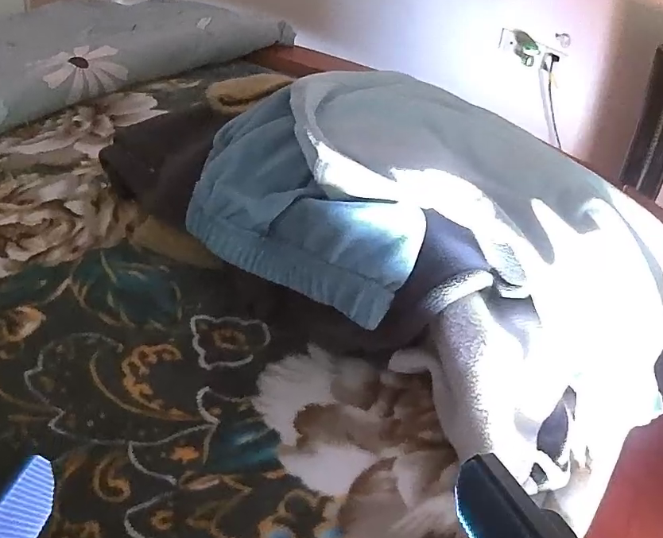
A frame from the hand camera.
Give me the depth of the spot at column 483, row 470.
Around 96 millimeters.
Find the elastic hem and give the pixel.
column 295, row 276
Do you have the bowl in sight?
No.
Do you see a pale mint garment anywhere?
Yes.
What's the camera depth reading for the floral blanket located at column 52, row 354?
Around 269 millimeters.
